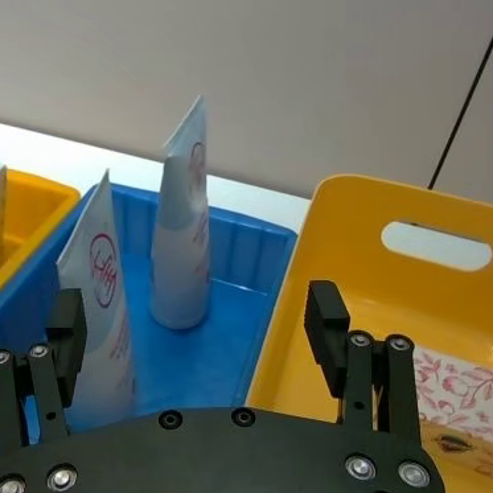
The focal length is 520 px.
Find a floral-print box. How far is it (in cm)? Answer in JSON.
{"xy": [480, 411], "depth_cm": 32.6}
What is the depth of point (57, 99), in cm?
61.1
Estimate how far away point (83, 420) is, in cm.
27.5
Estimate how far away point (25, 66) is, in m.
0.599
